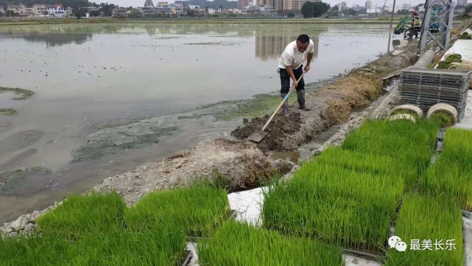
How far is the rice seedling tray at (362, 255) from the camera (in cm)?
209.2
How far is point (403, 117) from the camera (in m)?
4.438
